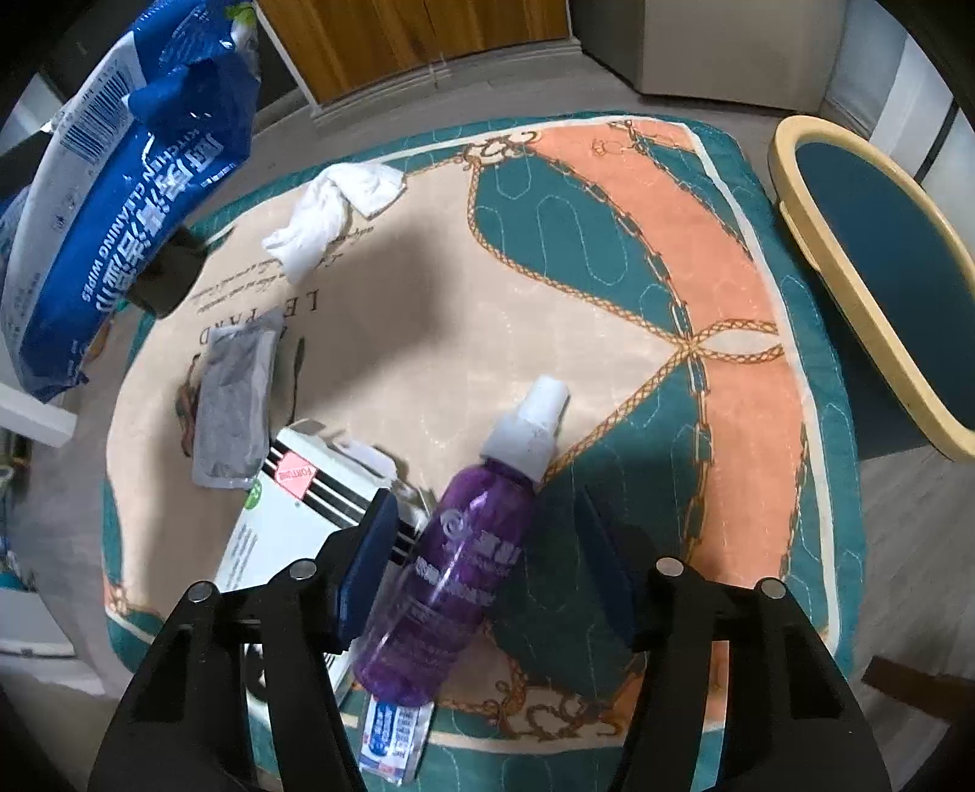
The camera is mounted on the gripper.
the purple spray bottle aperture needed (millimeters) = 29
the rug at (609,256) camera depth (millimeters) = 157
